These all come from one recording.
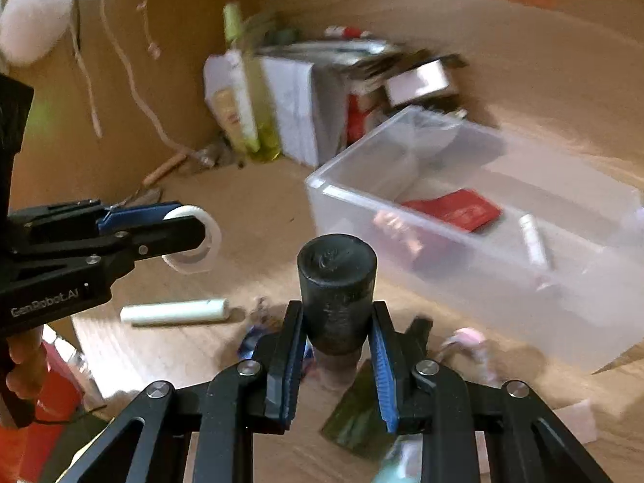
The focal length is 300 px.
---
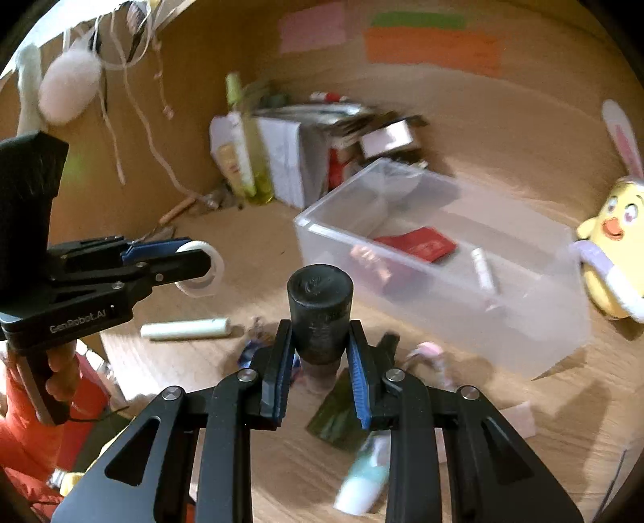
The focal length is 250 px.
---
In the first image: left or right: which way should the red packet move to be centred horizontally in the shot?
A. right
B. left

B

